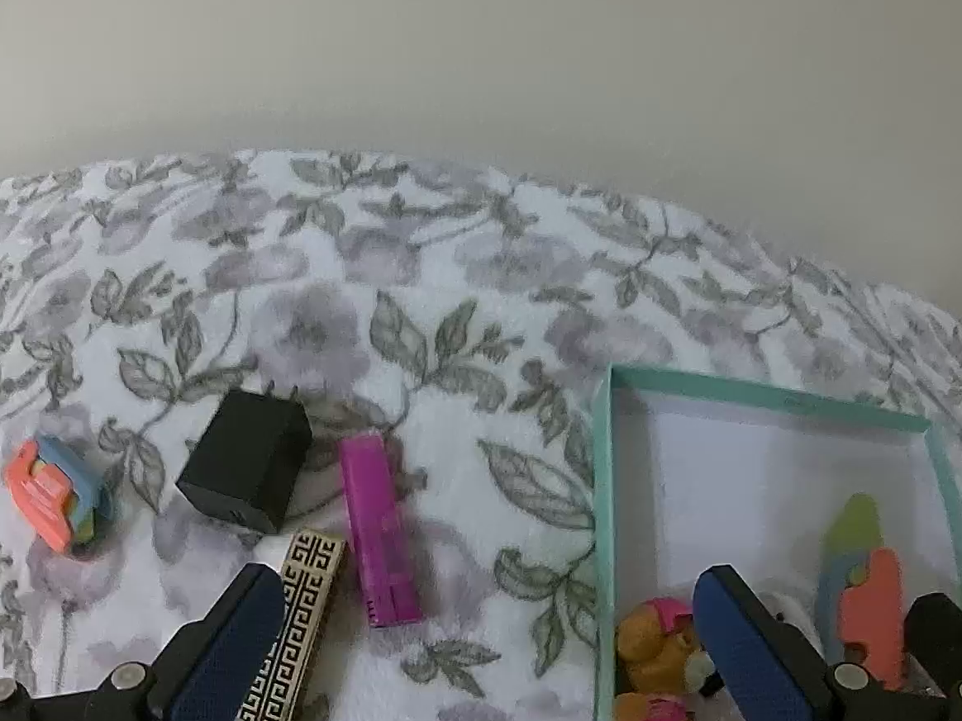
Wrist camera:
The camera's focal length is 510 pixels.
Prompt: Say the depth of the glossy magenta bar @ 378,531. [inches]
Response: around 7.4 in

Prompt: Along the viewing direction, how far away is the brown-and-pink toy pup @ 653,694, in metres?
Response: around 0.139 m

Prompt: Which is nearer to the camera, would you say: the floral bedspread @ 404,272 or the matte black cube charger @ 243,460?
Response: the matte black cube charger

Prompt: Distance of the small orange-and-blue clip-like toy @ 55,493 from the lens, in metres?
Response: around 0.166 m

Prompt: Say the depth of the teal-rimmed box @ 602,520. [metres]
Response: around 0.191 m

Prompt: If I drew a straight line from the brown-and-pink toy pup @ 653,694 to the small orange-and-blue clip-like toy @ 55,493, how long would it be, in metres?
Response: around 0.253 m

